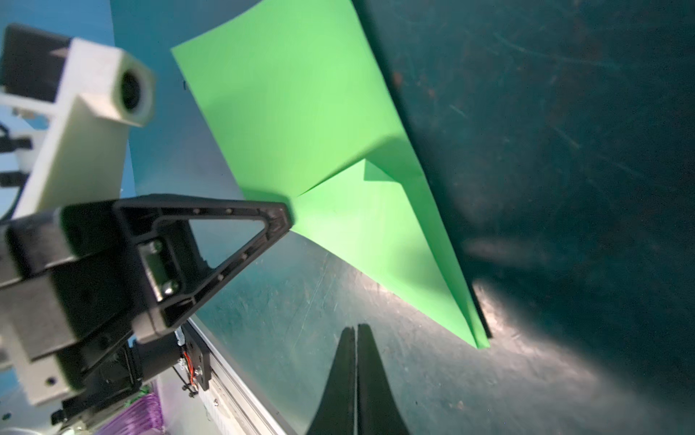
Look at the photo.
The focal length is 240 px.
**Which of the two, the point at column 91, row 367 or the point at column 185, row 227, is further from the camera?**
the point at column 185, row 227

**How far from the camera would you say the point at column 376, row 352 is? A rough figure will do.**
~0.08 m

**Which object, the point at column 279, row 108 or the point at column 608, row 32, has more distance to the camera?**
the point at column 279, row 108

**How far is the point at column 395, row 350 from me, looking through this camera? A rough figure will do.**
~0.14 m

